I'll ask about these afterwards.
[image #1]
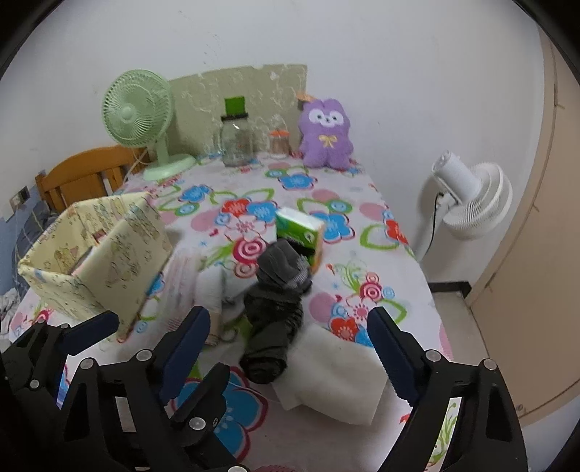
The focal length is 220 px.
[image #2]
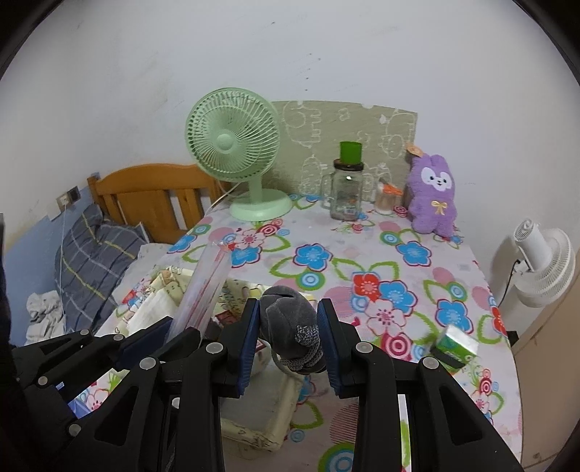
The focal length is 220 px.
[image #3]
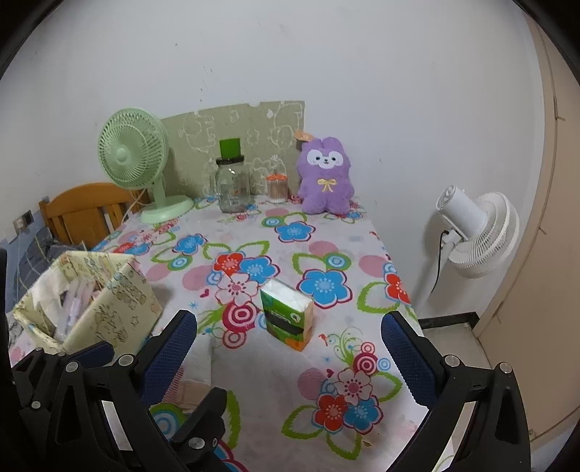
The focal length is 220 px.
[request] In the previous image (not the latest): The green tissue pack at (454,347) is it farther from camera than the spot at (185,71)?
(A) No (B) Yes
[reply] A
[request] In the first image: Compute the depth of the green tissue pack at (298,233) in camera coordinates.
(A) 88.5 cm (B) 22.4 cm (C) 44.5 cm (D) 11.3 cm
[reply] B
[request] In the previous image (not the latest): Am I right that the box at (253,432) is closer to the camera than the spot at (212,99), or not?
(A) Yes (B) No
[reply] A
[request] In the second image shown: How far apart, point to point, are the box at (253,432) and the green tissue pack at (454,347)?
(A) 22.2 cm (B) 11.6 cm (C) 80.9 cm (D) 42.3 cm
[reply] A
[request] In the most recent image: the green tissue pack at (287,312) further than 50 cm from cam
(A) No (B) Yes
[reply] A
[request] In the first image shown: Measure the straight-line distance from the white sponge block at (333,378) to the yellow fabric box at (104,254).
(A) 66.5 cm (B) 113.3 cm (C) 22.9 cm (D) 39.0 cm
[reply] C
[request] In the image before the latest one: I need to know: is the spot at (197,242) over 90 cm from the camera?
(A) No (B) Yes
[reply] A
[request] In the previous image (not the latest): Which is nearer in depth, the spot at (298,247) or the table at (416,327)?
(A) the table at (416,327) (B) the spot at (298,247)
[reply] A
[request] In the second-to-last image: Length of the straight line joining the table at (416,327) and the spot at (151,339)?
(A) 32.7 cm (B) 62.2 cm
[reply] A
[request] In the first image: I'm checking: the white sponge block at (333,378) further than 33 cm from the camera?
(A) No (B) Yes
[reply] A
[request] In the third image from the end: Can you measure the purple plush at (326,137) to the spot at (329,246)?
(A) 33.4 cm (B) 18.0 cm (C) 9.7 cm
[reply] A
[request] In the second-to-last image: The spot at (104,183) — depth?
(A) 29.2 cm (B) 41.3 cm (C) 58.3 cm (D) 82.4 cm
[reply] D
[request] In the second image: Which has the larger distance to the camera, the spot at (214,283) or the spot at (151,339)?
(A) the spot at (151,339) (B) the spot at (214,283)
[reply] B
